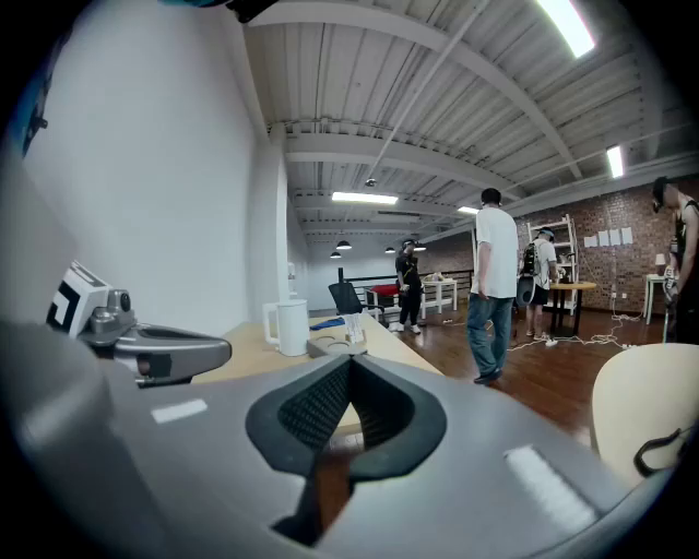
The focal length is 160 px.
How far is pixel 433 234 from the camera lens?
5.235m

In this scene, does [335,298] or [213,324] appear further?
[335,298]

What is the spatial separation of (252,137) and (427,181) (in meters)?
3.278

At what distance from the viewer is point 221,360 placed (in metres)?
0.113

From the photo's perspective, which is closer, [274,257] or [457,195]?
[274,257]

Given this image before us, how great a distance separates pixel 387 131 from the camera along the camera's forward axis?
70.31 inches

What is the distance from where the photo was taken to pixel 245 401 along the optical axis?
4.3cm

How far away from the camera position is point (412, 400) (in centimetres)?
5.3

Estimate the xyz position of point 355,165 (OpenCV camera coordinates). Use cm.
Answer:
(3.9, -192.1, 255.0)

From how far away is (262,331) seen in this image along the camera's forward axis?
0.943 m

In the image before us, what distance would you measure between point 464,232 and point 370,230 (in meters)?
2.945

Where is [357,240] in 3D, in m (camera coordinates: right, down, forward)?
(0.143, -1.122, 5.194)

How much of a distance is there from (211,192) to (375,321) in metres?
1.341

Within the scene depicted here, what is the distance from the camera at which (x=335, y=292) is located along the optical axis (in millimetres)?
1971

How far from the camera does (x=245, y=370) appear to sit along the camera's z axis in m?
0.481

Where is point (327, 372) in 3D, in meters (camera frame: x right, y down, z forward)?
(-0.014, 0.052, 0.080)

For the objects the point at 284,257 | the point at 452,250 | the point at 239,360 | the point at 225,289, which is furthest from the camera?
the point at 452,250

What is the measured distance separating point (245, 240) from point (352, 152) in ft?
5.515

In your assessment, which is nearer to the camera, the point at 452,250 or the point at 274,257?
the point at 274,257

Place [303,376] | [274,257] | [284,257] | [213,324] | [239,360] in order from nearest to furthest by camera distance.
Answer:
[303,376] < [239,360] < [213,324] < [274,257] < [284,257]

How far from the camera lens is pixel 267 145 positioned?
144.1 centimetres

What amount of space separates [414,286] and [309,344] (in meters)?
2.376

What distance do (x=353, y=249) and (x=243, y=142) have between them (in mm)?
4235
